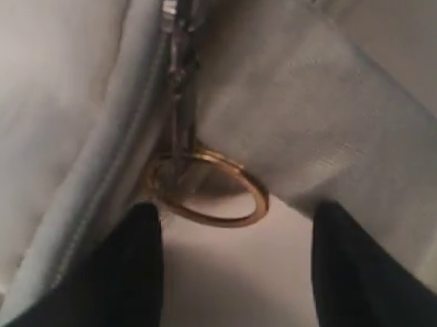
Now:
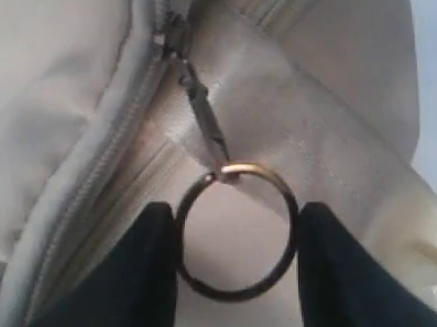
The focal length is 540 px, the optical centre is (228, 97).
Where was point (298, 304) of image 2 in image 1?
on the gripper
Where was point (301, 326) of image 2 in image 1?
on the gripper
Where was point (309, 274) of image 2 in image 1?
on the gripper
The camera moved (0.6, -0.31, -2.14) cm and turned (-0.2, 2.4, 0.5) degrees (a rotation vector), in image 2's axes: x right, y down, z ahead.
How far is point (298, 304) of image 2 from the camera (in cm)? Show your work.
Same point in image 1: it moves with the camera, so can't triangulate
Depth: about 7.8 cm
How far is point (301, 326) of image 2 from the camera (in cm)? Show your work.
Same point in image 1: it moves with the camera, so can't triangulate
Depth: about 7.2 cm
